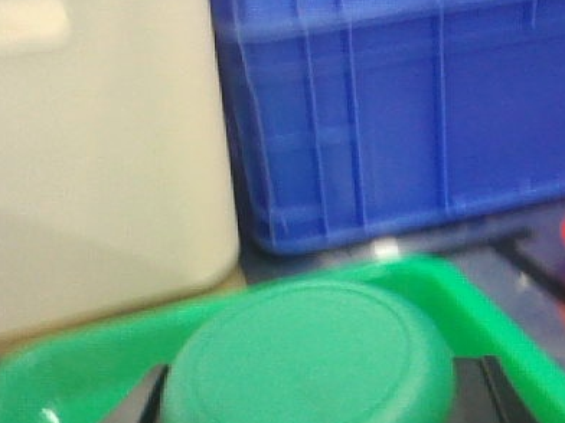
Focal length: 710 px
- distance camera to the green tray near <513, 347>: 33.3 centimetres
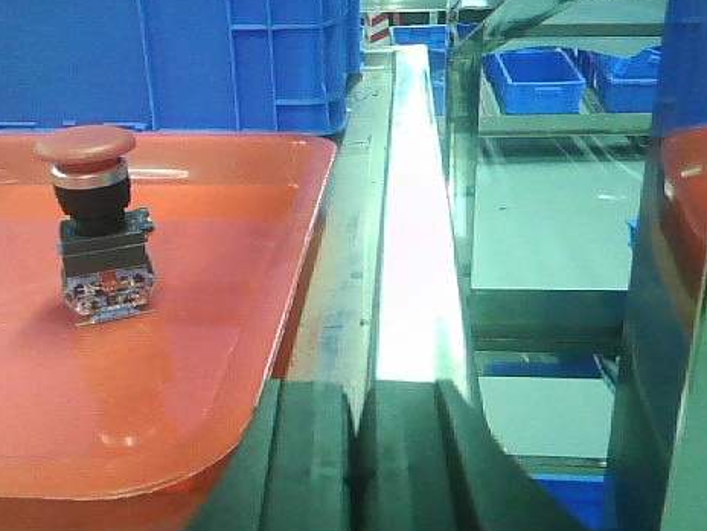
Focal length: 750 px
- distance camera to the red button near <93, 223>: 29.6 centimetres
